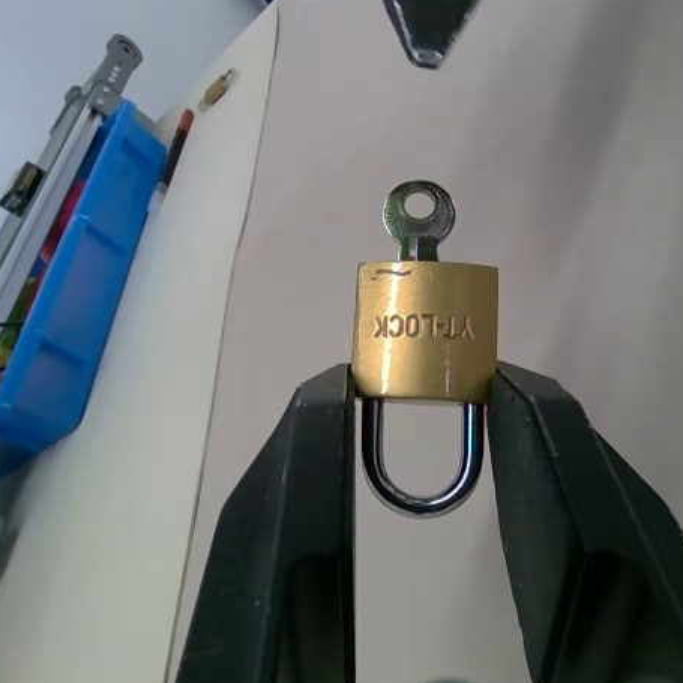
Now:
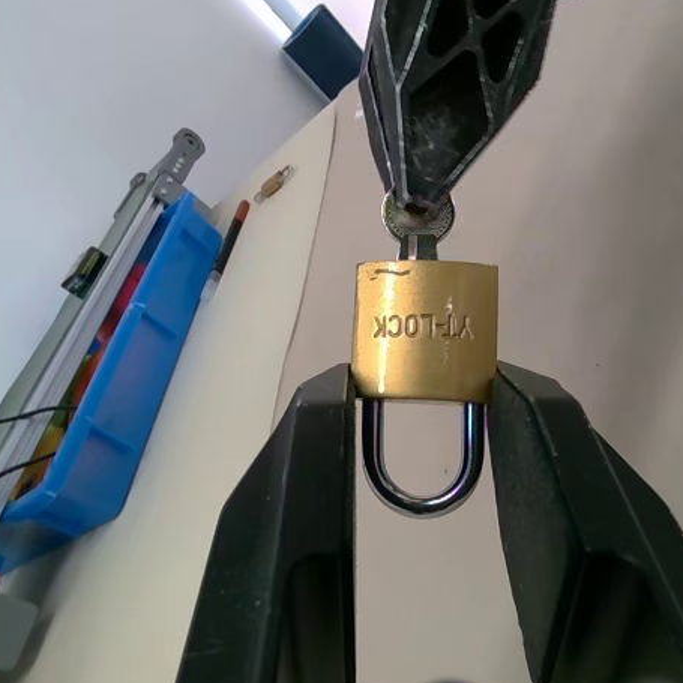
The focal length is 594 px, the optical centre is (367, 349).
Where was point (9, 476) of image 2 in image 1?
out of view
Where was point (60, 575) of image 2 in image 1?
[24, 489]
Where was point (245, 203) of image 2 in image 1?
[189, 112]
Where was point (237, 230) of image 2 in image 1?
[182, 140]
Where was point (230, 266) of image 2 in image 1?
[176, 178]
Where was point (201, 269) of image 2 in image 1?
[147, 181]
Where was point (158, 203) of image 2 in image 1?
[95, 115]
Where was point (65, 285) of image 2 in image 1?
[2, 204]
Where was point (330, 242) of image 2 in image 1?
[277, 142]
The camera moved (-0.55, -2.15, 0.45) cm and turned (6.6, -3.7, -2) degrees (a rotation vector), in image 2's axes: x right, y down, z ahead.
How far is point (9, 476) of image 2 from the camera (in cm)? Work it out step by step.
Same point in image 1: out of view, so can't triangulate
Depth ≈ 42.9 cm
